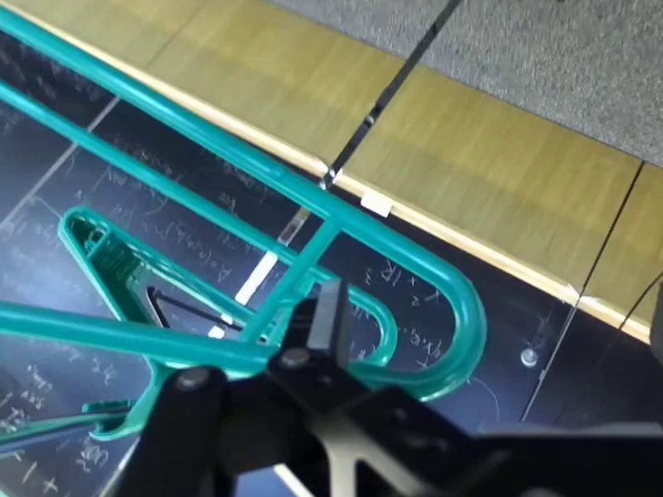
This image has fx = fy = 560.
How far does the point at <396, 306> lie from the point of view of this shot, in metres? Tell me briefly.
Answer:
Close to 2.02 m.
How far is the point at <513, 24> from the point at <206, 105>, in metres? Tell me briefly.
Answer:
Around 1.30 m.
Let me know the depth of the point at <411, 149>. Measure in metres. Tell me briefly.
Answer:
2.25 m, roughly.
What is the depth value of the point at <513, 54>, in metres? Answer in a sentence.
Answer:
It's 2.01 m away.
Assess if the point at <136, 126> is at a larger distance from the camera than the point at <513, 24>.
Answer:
Yes
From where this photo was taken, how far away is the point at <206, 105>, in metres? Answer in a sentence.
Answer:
The point at <206, 105> sits about 2.43 m away.
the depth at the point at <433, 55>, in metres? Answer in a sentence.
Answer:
The camera is 2.29 m from the point at <433, 55>.
